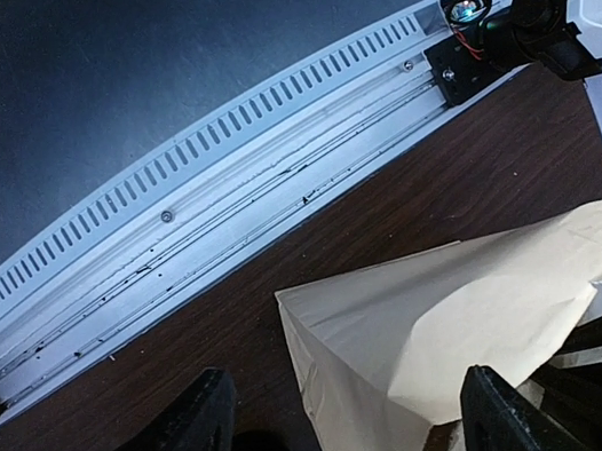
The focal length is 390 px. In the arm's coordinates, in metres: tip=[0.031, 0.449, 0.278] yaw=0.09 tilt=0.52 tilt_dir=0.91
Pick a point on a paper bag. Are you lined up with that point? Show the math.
Paper bag: pixel (524, 295)
Going straight down, the gripper lands at: (239, 237)
Gap right in the image ~ 0.098 m
Gap up in the image ~ 0.000 m
Image right, in the arm's axes = (cos(yaw), sin(yaw)) = (cos(0.09), sin(0.09)) = (0.996, 0.090)
Image up, in the arm's axes = (-sin(yaw), cos(yaw)) = (-0.090, 0.996)
Move = gap right * image right + gap up * image up = 0.098 * (0.996, 0.090) + 0.000 * (-0.090, 0.996) = (0.098, 0.009) m
Goal = tip + move = (0.031, 0.449) + (0.098, 0.009) = (0.129, 0.458) m
Distance to move = sqrt(0.098**2 + 0.009**2) = 0.098 m
Lined up (within 0.02 m)? 0.098 >= 0.02, so no
